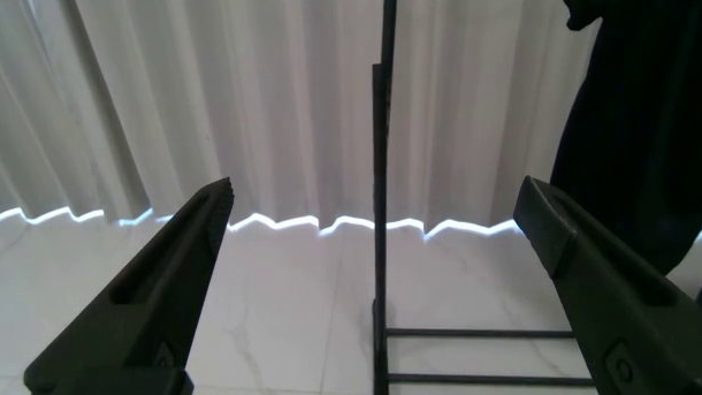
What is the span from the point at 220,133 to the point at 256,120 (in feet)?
0.54

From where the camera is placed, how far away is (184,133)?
146.0cm

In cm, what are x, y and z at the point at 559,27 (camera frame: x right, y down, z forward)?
(61.2, -49.9, 109.5)

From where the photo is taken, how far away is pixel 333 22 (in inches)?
46.66

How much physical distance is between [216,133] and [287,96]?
0.32m

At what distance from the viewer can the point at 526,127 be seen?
1262mm

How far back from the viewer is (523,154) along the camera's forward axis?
51.74 inches

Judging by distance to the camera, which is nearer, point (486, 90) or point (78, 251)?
point (486, 90)

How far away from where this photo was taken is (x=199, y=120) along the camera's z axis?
1407 mm

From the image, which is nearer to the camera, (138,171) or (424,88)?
(424,88)

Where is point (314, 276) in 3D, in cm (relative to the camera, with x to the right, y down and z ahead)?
(-12.4, 27.3, 127.5)

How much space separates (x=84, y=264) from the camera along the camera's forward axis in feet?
4.43

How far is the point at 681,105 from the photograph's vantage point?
2.006 ft

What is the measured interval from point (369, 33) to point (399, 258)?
2.506 ft

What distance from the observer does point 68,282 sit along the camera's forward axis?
4.151 feet

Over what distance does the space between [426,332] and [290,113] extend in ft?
2.84

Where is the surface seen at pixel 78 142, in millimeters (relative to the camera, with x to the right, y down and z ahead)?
(-1091, -221, 1465)

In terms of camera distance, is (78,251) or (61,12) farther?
(78,251)

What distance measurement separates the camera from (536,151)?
1.30m

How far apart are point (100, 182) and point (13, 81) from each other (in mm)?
461

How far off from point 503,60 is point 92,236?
65.86 inches
